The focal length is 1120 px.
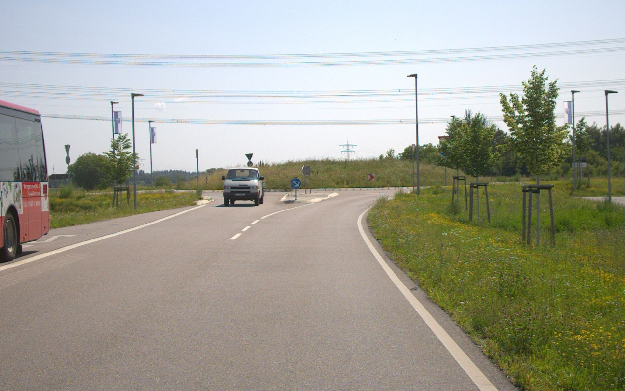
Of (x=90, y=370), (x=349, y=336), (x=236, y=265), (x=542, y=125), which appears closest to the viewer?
(x=90, y=370)

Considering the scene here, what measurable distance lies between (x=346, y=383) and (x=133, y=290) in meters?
6.95

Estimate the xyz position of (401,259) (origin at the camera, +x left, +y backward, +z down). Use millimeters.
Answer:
(-1658, -20197, 1228)

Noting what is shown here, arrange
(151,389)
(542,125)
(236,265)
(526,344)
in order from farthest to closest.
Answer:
1. (542,125)
2. (236,265)
3. (526,344)
4. (151,389)

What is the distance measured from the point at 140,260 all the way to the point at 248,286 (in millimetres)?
4874

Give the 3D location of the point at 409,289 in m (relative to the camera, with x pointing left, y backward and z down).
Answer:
(-1.31, -14.71, 1.29)

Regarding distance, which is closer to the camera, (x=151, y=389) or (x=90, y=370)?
(x=151, y=389)

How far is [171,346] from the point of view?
9.80 meters

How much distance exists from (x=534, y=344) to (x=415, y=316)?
2483 mm

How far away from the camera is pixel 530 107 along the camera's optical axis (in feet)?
87.2

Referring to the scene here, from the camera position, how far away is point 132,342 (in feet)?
32.9

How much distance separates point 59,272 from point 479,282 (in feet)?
22.5

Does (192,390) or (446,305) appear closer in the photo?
(192,390)

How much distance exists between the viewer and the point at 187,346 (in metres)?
9.80

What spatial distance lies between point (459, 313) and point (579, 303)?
4.37ft

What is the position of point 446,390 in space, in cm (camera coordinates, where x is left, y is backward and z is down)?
(-95, -780, 138)

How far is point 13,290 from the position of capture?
48.2 ft

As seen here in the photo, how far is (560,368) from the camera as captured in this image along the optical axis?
8.57m

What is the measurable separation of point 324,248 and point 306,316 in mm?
11495

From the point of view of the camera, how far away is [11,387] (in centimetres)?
791

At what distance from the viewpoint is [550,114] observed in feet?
85.4

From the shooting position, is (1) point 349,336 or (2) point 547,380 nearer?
(2) point 547,380

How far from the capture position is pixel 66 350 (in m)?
9.56
